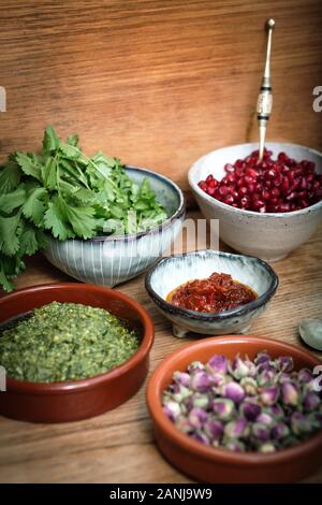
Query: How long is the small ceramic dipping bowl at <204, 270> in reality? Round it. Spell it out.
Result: Twelve centimetres.
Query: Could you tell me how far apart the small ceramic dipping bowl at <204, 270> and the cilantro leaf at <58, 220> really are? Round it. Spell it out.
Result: Fifteen centimetres.
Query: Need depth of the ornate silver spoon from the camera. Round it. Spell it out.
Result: One hundred two centimetres.
